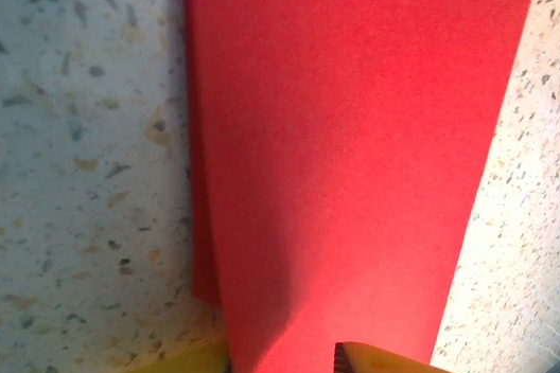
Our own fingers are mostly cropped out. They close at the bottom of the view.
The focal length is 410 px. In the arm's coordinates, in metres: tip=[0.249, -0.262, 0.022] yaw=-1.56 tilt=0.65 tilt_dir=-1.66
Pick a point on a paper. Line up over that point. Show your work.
Paper: pixel (349, 146)
Spot straight below the gripper: (270, 340)
Offset right in the image ≈ 0.022 m
Offset up in the image ≈ 0.043 m
Image right, in the arm's axes = (cos(yaw), sin(yaw)) = (cos(-1.56), sin(-1.56)) = (0.011, -1.000)
Image up, in the arm's axes = (-sin(yaw), cos(yaw)) = (1.000, 0.011)
Move = offset right × image right + offset up × image up = 0.022 × (0.011, -1.000) + 0.043 × (1.000, 0.011) = (0.043, -0.022) m
New position = tip + move = (0.249, -0.262) + (0.043, -0.022) = (0.292, -0.284) m
Distance to move = √(0.043² + (-0.022)²) = 0.048 m
Already lined up (within 0.02 m)? 0.048 ≥ 0.02, so no
